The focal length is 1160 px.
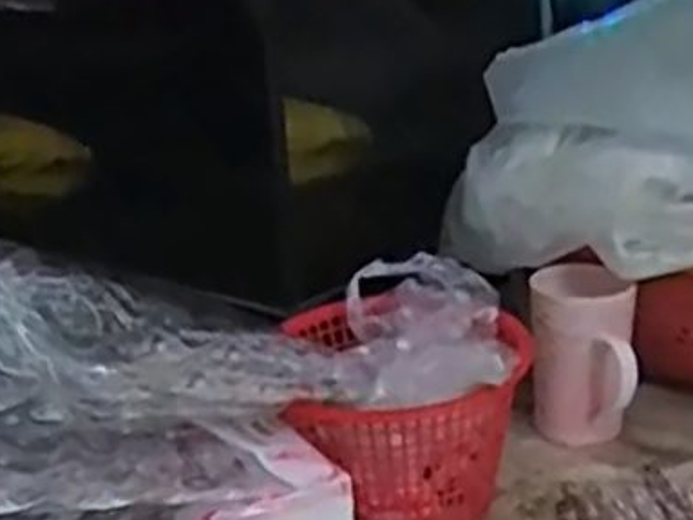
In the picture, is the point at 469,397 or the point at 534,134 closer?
the point at 469,397

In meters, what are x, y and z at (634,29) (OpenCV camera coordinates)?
(0.267, -0.213, 1.074)

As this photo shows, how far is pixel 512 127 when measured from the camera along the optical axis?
1.063 meters

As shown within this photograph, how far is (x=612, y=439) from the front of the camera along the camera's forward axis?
2.969 feet

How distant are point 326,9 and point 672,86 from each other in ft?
1.532

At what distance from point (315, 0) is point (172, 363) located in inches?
31.58

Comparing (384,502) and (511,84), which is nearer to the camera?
(384,502)

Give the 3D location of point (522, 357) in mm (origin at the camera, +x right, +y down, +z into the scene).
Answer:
(116, 65, 762)

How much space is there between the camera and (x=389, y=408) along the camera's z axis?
73.5 cm

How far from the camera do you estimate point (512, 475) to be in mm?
847

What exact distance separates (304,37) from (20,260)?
0.812 meters

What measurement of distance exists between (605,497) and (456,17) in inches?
28.92

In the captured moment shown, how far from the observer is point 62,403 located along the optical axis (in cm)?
61.4

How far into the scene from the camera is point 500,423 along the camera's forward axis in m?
0.753

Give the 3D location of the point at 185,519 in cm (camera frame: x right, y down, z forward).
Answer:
(-10.2, 16.4, 73.5)

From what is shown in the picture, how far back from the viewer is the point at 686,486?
79.9 cm

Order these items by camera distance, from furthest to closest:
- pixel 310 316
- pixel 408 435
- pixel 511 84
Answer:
1. pixel 511 84
2. pixel 310 316
3. pixel 408 435

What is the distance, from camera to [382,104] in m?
1.439

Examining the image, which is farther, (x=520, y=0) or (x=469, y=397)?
(x=520, y=0)

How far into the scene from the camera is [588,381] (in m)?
0.879

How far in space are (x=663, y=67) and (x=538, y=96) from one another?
0.127 metres

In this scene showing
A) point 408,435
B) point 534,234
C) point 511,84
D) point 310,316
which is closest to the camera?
point 408,435

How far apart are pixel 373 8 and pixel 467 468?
2.301 ft
